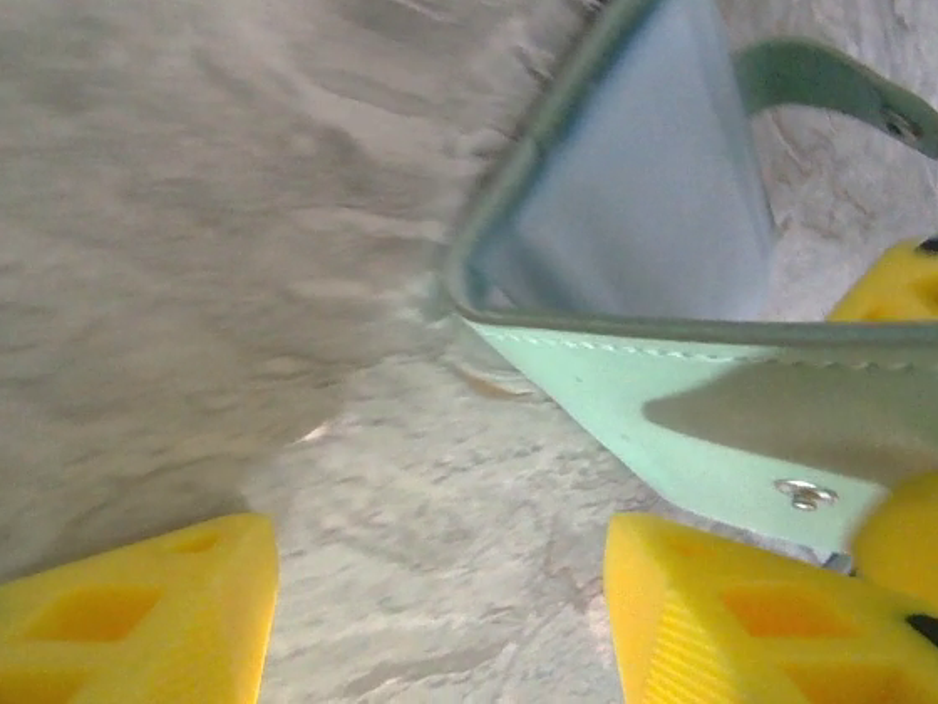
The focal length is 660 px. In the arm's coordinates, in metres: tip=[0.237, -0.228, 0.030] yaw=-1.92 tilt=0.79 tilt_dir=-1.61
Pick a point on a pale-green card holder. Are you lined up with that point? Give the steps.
Pale-green card holder: at (610, 264)
Going straight down, the gripper lands at: (356, 499)
Offset right in the image: about 0.069 m
Offset up in the image: about 0.030 m
Image right, in the arm's axes = (cos(yaw), sin(yaw)) = (cos(-1.92), sin(-1.92)) = (-0.342, -0.940)
Image up, in the arm's axes = (-sin(yaw), cos(yaw)) = (0.940, -0.342)
Move = offset right * image right + offset up * image up = 0.069 * (-0.342, -0.940) + 0.030 * (0.940, -0.342) = (0.005, -0.075) m
Target = tip + move = (0.237, -0.228) + (0.005, -0.075) = (0.242, -0.303) m
Distance to move = sqrt(0.005^2 + (-0.075)^2) = 0.075 m
Lined up (within 0.02 m)? 0.075 >= 0.02, so no
